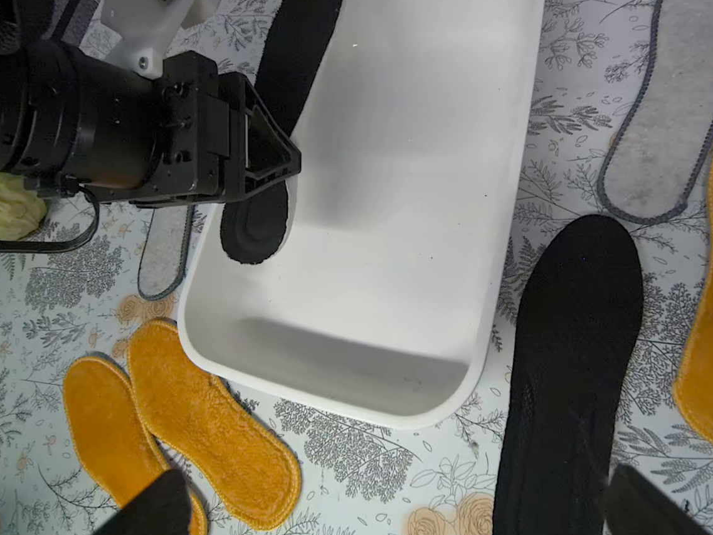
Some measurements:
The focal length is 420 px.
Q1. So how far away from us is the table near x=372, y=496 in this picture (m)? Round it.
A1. Approximately 0.32 meters.

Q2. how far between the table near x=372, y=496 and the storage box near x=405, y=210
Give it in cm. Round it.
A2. Around 21 centimeters.

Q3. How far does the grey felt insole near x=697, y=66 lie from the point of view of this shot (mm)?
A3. About 301 millimeters from the camera.

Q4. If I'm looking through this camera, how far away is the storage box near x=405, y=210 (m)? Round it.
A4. Close to 0.37 meters.

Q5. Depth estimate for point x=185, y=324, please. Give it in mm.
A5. About 344 millimeters from the camera.

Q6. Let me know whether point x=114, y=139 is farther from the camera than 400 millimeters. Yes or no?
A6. No.

